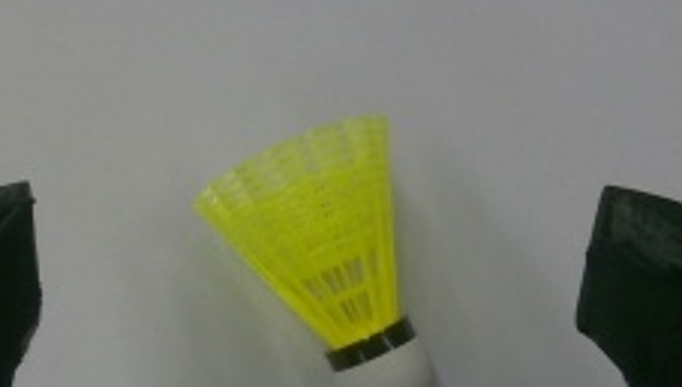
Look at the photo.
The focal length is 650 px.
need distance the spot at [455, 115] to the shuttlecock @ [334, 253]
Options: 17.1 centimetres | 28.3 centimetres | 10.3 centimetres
10.3 centimetres
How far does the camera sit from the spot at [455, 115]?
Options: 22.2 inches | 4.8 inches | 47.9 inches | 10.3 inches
10.3 inches
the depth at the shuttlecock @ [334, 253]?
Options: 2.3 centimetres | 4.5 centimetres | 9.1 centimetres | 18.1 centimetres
18.1 centimetres
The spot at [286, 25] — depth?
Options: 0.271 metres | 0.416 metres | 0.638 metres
0.271 metres
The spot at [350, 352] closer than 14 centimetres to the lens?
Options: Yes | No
No
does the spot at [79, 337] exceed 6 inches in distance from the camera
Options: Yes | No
Yes
